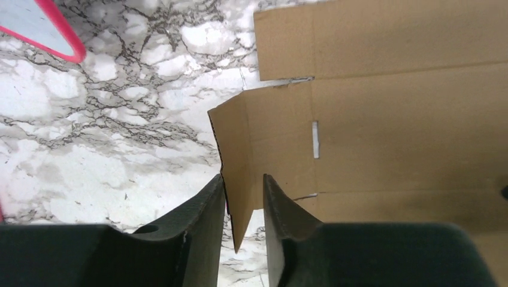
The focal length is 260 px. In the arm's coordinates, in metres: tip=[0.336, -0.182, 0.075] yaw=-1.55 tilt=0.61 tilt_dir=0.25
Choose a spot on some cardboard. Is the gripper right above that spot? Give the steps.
Cardboard: pixel (402, 101)
Spot straight below the gripper: (258, 149)
Offset right in the image ≈ 0.103 m
Offset up in the image ≈ 0.040 m
Image right, in the arm's axes = (cos(yaw), sin(yaw)) = (cos(-1.55), sin(-1.55)) = (0.021, -1.000)
Image up, in the arm's axes = (-sin(yaw), cos(yaw)) = (1.000, 0.021)
Move = offset right × image right + offset up × image up = 0.103 × (0.021, -1.000) + 0.040 × (1.000, 0.021) = (0.042, -0.102) m
Target = tip + move = (0.336, -0.182) + (0.042, -0.102) = (0.378, -0.284) m
Length of the move = √(0.042² + (-0.102)²) = 0.110 m
Lined up (within 0.02 m)? 0.110 ≥ 0.02, so no
